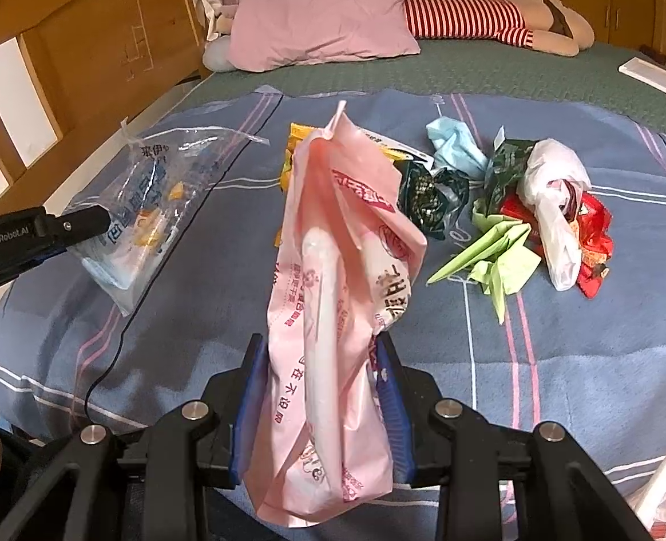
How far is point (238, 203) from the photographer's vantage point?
15.10 inches

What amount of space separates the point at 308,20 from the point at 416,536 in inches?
38.84

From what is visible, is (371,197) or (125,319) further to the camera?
(125,319)

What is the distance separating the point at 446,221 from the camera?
0.295 m

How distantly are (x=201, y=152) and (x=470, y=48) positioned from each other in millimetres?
875

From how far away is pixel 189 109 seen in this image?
2.098 feet

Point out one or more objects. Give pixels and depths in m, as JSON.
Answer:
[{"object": "green mat", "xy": [500, 66], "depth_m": 0.648}, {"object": "blue striped blanket", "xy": [614, 340], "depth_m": 0.203}, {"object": "pink plastic wrapper", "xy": [334, 295], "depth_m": 0.101}, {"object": "striped doll", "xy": [471, 17], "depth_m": 0.796}, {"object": "pink pillow", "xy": [322, 20], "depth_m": 0.732}]

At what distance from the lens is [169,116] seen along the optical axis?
0.635 meters

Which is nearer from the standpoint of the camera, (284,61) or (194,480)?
(194,480)

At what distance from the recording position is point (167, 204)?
20.4cm

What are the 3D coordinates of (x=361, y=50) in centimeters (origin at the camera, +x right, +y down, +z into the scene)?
(7.2, -52.1, 72.0)

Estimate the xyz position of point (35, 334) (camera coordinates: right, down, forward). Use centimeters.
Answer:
(-32.9, 7.6, 28.3)

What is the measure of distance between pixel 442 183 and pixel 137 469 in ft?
0.970

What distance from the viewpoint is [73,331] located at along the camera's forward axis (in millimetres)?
274

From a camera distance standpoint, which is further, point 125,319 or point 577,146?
point 577,146

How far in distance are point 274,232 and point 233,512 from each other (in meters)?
0.251

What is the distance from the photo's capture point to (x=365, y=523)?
6.99 inches

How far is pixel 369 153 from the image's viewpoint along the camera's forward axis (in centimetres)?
12.0
